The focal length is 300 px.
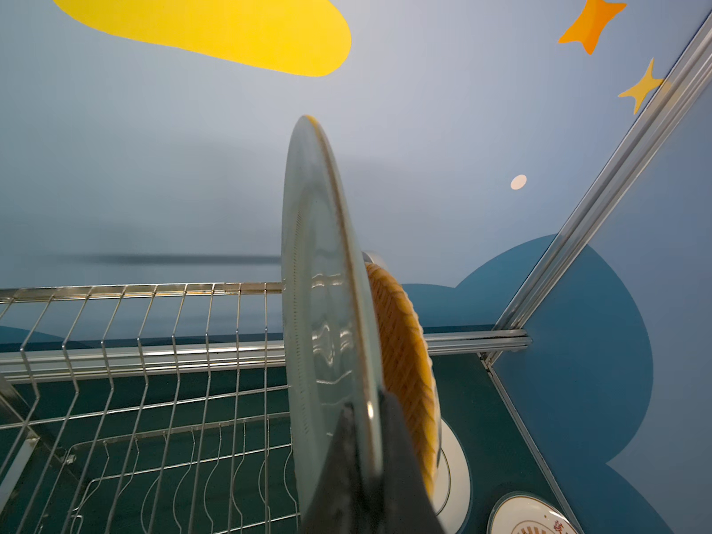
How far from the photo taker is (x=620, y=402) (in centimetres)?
47.5

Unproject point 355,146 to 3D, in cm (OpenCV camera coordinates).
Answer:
(0.0, -14.4, 37.4)

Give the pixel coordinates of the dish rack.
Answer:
(137, 346)

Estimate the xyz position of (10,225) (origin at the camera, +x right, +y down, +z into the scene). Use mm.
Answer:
(-406, -46, 349)

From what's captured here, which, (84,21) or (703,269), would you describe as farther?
(703,269)

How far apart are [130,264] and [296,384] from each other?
358mm

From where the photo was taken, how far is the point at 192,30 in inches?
10.59

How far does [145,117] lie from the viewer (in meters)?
0.307

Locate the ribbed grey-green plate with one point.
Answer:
(325, 322)

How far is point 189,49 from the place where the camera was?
27.8cm

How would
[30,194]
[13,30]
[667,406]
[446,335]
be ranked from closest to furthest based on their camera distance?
[13,30] → [30,194] → [667,406] → [446,335]

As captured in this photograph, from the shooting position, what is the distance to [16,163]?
0.310 metres

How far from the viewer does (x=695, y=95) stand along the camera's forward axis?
15.20 inches

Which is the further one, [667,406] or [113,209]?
[667,406]

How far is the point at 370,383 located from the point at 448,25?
36.2 centimetres

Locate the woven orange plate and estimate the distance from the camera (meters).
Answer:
(405, 370), 0.153 meters

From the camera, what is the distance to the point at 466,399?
63.9cm

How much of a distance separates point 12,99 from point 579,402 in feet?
2.773

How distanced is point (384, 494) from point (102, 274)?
0.499m

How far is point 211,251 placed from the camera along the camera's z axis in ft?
1.404
